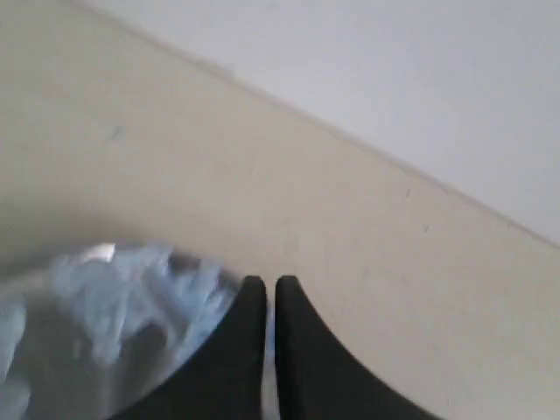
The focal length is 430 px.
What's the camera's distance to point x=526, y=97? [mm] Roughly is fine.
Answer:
179 millimeters
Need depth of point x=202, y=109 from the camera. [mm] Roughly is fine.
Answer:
229 millimeters
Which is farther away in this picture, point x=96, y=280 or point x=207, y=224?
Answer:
Point x=207, y=224
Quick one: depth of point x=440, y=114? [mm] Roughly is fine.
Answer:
207 millimeters
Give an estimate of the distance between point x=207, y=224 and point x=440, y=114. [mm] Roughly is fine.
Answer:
124 millimeters
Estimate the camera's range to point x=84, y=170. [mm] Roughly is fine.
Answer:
196 millimeters
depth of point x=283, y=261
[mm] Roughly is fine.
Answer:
222 millimeters
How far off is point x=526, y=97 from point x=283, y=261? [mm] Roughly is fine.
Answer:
131 millimeters
